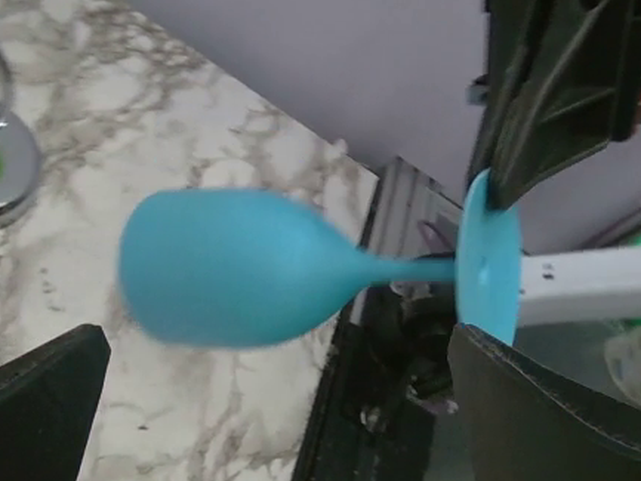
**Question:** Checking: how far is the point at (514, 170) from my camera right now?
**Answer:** Approximately 21.2 cm.

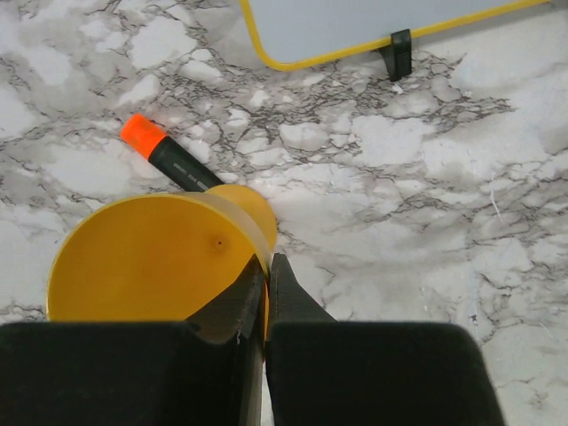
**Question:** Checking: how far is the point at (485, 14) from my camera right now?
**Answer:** Approximately 24.5 cm.

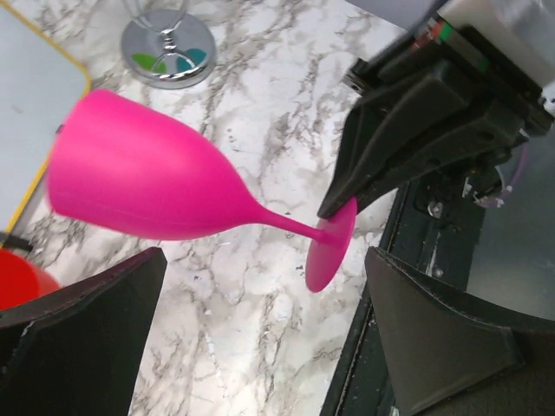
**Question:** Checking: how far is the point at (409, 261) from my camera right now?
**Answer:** Approximately 49.4 cm.

